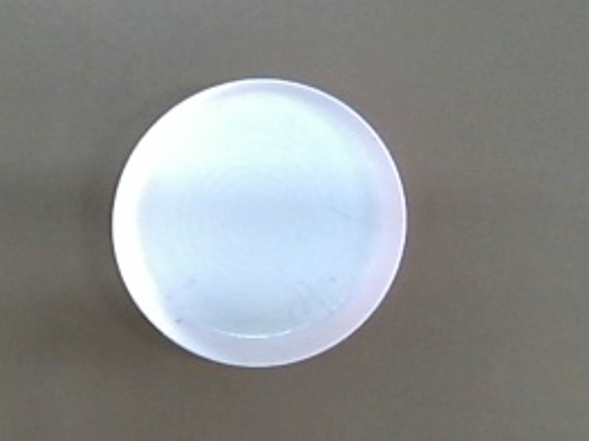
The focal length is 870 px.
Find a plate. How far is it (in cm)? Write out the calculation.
Pixel: (260, 216)
Edge pixels: (156, 326), (362, 120)
Span in pixels = √((362 - 156)² + (326 - 120)²) = 291 px
True span ≈ 18.7 cm
Depth = focal length · true span / span in pixels = 870 · 18.7 / 291 = 55.9 cm
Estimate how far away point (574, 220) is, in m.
0.571
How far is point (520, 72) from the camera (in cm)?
55.5
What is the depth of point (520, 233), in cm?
57.2
